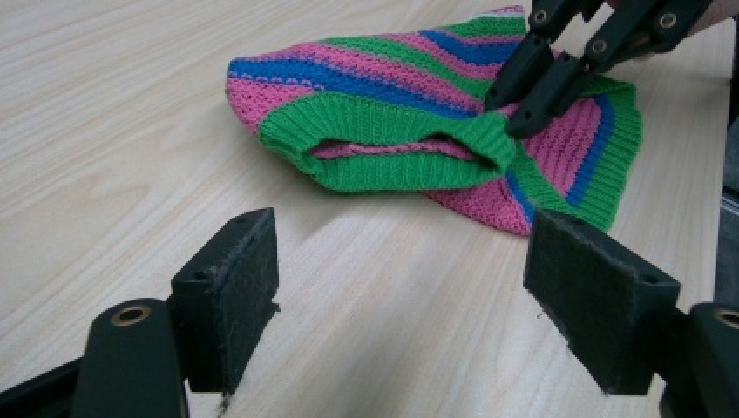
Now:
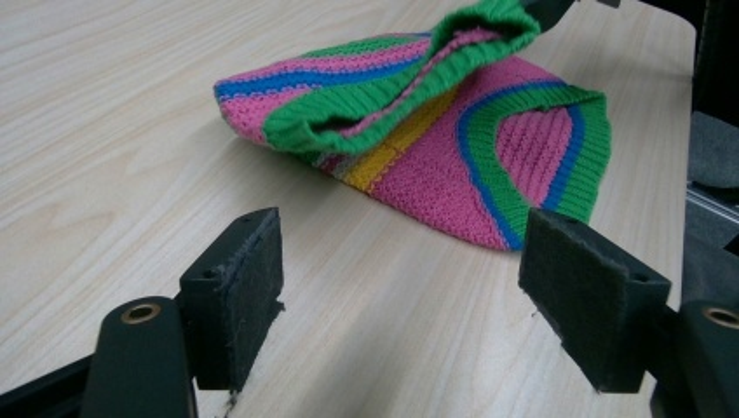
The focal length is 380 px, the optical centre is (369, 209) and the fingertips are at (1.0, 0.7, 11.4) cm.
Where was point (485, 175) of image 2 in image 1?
[511, 161]
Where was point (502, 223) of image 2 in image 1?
[529, 209]
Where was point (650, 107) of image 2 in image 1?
[685, 103]
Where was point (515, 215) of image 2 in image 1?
[541, 201]
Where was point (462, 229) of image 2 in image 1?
[488, 214]
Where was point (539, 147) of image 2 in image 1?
[566, 134]
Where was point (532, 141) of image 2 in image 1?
[559, 129]
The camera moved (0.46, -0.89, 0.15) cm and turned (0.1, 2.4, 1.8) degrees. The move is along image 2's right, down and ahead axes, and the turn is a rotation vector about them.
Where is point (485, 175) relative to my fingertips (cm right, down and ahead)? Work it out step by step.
Same point in image 1: (511, 161)
Lens distortion: small
Without the rotation = (511, 161) rotated by (-0.1, -2.4, -1.8) degrees = (492, 158)
Shift in y = 158 − 175 = -17 px
Pixels from centre = 158 − 209 = -51 px
Depth = (focal length × move down − pixels from centre × move ahead) / shift = (380 × (-0.89) − (-51) × 0.15) / (-17) = (-338.2 − (-7.65)) / (-17) = -330.55 / (-17) = 19.4 cm
Right of the camera = (x − centre x) × depth / focal length = (485 − 369) × 19.4 / 380 = 5.9 cm
Down from the camera = (y − centre y) × depth / focal length = (175 − 209) × 19.4 / 380 = -1.7 cm
From the fingertips = (right, down, depth) − fingertips = (5.9, -1.7, 19.4) − (1.0, 0.7, 11.4) = (4.9, -2.4, 8.0) cm
Between the fingers? no
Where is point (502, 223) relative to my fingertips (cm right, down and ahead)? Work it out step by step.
Same point in image 1: (529, 209)
Lens distortion: small
Without the rotation = (529, 209) rotated by (-0.1, -2.4, -1.8) degrees = (511, 205)
Shift in y = 205 − 223 = -18 px
Pixels from centre = 205 − 209 = -4 px
Depth = (focal length × move down − pixels from centre × move ahead) / shift = (380 × (-0.89) − (-4) × 0.15) / (-18) = (-338.2 − (-0.6)) / (-18) = -337.6 / (-18) = 18.8 cm
Right of the camera = (x − centre x) × depth / focal length = (502 − 369) × 18.8 / 380 = 6.6 cm
Down from the camera = (y − centre y) × depth / focal length = (223 − 209) × 18.8 / 380 = 0.7 cm
From the fingertips = (right, down, depth) − fingertips = (6.6, 0.7, 18.8) − (1.0, 0.7, 11.4) = (5.6, 0.0, 7.4) cm
Between the fingers? no
